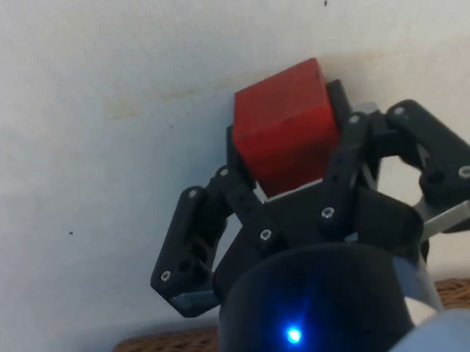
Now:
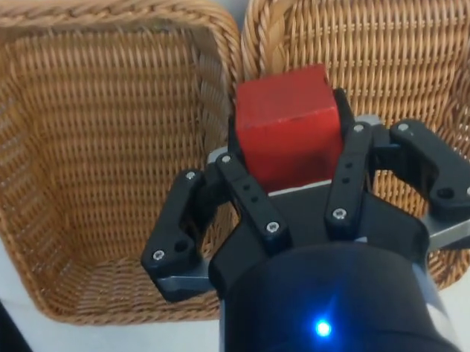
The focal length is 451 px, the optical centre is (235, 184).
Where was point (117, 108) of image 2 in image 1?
out of view
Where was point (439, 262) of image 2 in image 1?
out of view
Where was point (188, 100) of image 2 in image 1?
out of view
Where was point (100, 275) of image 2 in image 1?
out of view
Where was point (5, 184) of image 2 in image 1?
out of view
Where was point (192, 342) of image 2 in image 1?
out of view
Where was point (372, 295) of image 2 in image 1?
on the gripper
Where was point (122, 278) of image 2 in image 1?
out of view
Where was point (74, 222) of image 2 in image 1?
out of view
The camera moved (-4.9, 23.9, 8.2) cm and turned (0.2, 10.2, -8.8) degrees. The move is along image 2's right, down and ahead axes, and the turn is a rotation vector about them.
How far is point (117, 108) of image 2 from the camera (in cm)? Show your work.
Same point in image 1: out of view, so can't triangulate
Estimated depth ≈ 35.3 cm
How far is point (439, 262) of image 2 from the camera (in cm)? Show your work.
Same point in image 1: out of view, so can't triangulate
Estimated depth ≈ 41.9 cm
